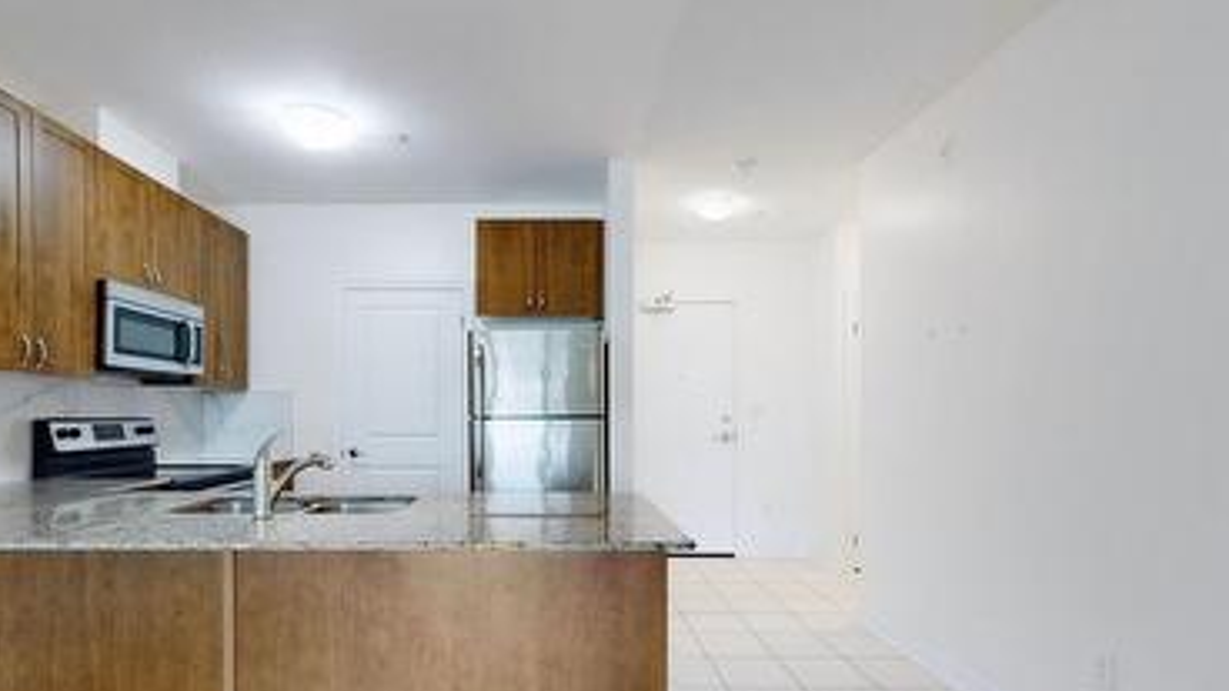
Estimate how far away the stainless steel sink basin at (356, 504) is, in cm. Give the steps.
Edges: (296, 504), (415, 502)
True span ~ 37.9 cm
Span in the image = sqrt((415 - 296)**2 + (504 - 502)**2) = 119 px
Focal length ~ 830 px
Distance from the camera = focal length * true span / span in the image = 830 * 37.9 / 119 = 264.3 cm
